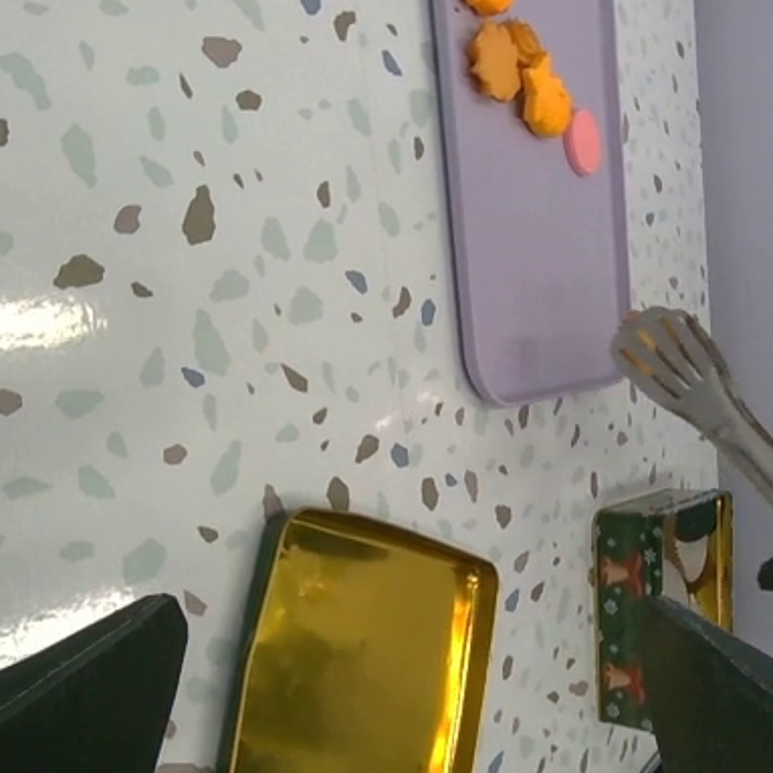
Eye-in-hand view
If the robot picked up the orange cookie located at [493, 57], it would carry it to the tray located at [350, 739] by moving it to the left in the frame.
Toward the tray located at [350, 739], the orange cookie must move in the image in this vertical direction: down.
